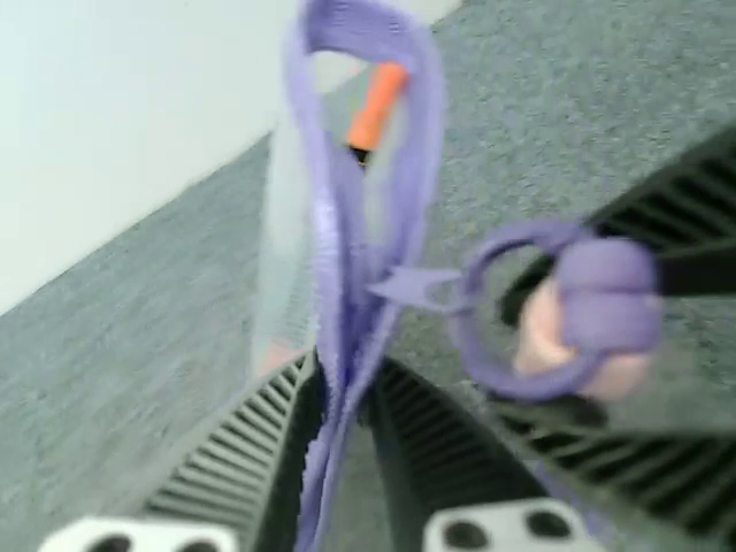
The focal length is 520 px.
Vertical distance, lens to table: 0.261 m
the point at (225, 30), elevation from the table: 0.105 m
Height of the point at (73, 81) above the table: 0.125 m
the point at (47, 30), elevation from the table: 0.160 m
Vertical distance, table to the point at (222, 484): 0.182 m
